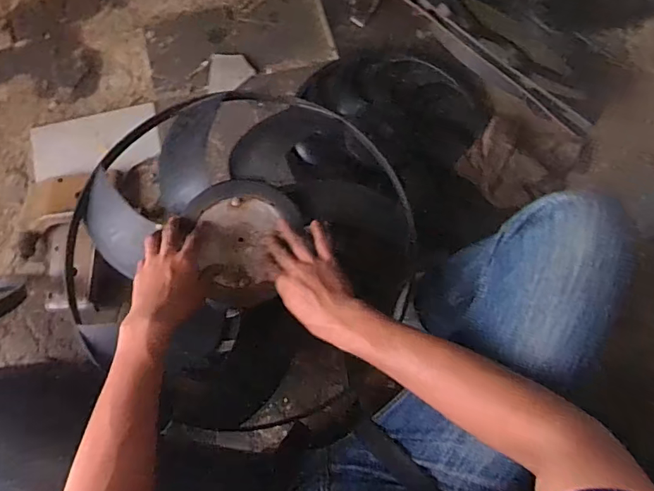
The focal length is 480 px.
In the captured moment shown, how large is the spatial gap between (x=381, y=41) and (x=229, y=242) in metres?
0.63

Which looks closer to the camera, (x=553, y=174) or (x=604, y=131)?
(x=553, y=174)

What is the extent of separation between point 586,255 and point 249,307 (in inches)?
15.50

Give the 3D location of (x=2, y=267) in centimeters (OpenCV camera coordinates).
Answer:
(-64.0, 4.3, 94.7)

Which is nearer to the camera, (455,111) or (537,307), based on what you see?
(537,307)

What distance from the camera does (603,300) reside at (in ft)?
1.40

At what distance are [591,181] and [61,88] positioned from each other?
1.16m

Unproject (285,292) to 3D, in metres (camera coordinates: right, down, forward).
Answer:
(-0.047, 0.053, 0.540)

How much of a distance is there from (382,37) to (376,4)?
3.23 inches

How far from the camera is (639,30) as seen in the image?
1112 millimetres

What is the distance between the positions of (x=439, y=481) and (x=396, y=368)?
12.7cm

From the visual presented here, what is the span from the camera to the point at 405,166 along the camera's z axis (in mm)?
1001

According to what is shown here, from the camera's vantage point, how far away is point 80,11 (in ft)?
3.67

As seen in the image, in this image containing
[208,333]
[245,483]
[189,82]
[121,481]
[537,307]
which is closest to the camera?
[121,481]

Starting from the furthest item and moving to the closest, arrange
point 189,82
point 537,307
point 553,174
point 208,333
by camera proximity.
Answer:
point 189,82, point 553,174, point 208,333, point 537,307

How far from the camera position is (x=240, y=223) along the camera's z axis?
2.085ft

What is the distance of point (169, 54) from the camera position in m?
1.06

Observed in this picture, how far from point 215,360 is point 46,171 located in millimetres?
630

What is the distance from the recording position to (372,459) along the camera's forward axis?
1.666ft

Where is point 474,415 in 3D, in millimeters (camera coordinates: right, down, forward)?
(123, 142, 403)

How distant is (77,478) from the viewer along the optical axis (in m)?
0.41

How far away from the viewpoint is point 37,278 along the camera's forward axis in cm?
87.9

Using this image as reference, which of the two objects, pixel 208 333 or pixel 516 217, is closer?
pixel 516 217
